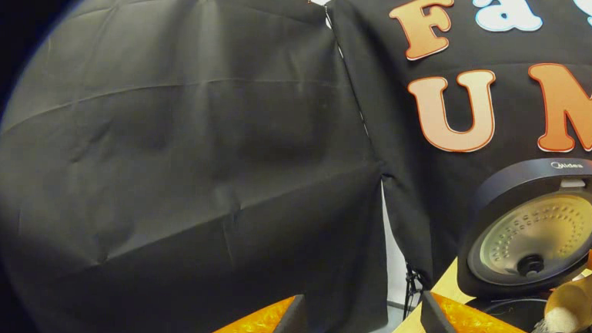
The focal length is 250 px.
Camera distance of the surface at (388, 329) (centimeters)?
Approximately 103.4 cm.

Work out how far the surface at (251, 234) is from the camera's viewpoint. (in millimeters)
The surface at (251, 234) sits about 634 mm away.

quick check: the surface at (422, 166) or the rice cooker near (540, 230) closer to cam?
The rice cooker near (540, 230) is nearer.

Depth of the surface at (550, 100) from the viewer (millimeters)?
384 mm.

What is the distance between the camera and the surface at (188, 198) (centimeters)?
Maybe 55.6 cm.

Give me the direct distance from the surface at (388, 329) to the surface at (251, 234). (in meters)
1.111 m or so.

